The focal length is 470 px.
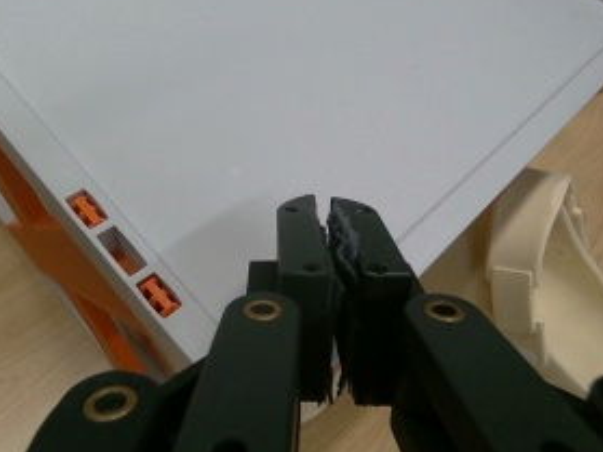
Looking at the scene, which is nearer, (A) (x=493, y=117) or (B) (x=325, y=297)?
(B) (x=325, y=297)

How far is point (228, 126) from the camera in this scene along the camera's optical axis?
0.128 m

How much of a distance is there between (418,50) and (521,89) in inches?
1.51

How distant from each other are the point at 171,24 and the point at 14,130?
5.9 centimetres

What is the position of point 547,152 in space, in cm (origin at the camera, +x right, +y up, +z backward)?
(21.5, 6.4, -42.2)

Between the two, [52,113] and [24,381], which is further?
[24,381]

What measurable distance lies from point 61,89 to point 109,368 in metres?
0.172

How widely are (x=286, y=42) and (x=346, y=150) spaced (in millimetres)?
45

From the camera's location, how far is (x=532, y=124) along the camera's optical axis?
15.7 centimetres

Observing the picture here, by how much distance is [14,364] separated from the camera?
0.234 meters

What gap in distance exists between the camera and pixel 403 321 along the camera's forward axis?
7.5 centimetres

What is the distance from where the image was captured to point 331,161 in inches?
5.15

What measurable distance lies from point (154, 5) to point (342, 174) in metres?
0.081

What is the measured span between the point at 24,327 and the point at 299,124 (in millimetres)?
203

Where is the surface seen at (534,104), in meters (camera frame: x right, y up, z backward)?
(0.079, 0.041, -0.164)

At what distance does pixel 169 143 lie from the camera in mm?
121

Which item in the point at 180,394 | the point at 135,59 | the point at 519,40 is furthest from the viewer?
the point at 519,40

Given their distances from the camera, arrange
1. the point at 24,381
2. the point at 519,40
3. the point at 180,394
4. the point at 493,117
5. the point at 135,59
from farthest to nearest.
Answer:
1. the point at 24,381
2. the point at 519,40
3. the point at 493,117
4. the point at 135,59
5. the point at 180,394

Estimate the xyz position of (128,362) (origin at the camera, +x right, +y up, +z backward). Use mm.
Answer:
(-77, -60, -203)

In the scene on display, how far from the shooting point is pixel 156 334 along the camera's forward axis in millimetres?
100

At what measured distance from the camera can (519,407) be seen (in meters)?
0.055

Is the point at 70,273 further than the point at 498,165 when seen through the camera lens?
Yes

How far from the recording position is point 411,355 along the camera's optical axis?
7.1 cm
